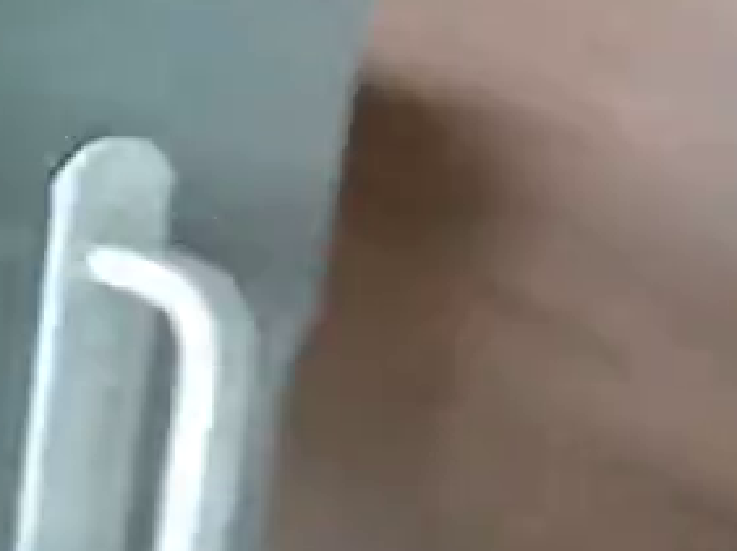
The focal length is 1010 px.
<question>i need the depth for the spot at [696, 442]
Report lengths in inches. Reply in plain English.</question>
<answer>I'd estimate 15.8 in.</answer>
<question>i need the depth for the spot at [547, 71]
Report lengths in inches. Reply in plain English.</question>
<answer>I'd estimate 16.4 in.</answer>
<question>i need the depth for the spot at [171, 299]
Report lengths in inches. Reply in plain English.</question>
<answer>I'd estimate 8.0 in.</answer>
<question>i need the depth for the spot at [424, 346]
Report lengths in inches. Reply in plain English.</question>
<answer>I'd estimate 18.1 in.</answer>
<question>i need the depth for the spot at [312, 520]
Report lengths in inches. Reply in plain English.</question>
<answer>I'd estimate 19.7 in.</answer>
<question>i need the depth for the spot at [683, 204]
Report lengths in inches. Reply in plain English.</question>
<answer>I'd estimate 15.5 in.</answer>
<question>If you stretched a string from the spot at [696, 442] straight to the spot at [171, 299], how long would it be, in inches? Reply in plain English.</question>
<answer>That's roughly 10.7 in.</answer>
